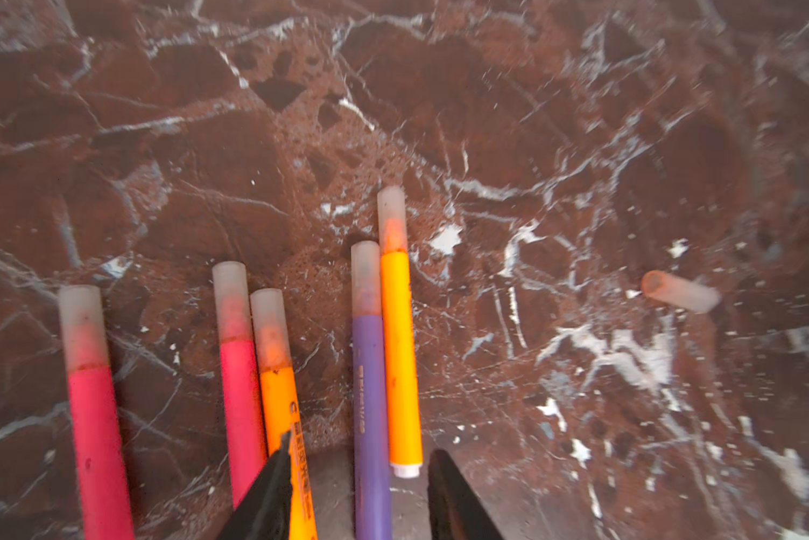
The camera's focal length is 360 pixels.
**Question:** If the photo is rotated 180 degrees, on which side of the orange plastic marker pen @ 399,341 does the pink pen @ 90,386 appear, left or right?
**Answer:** right

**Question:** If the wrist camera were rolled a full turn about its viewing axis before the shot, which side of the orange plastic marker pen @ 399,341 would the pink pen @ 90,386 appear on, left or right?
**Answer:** left

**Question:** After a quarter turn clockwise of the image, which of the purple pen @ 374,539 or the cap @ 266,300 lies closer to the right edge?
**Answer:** the cap

